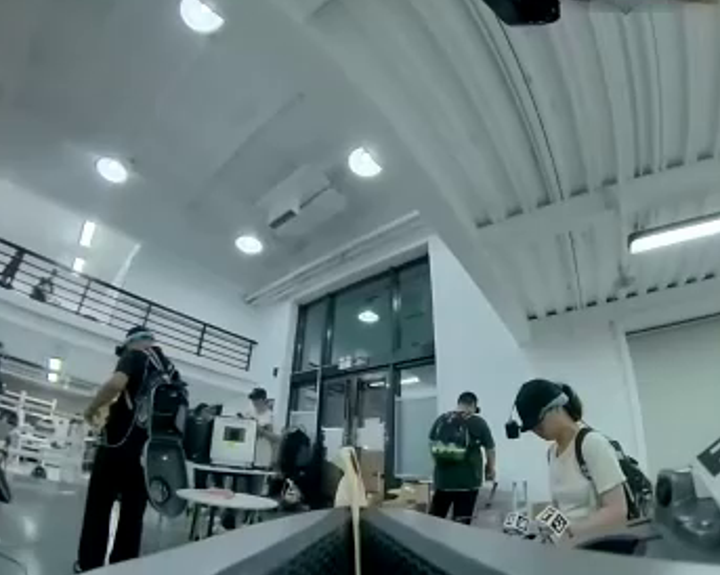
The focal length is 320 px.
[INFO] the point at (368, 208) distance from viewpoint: 6.1m
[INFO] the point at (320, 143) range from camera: 5.2m
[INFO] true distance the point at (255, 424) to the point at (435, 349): 2.7m
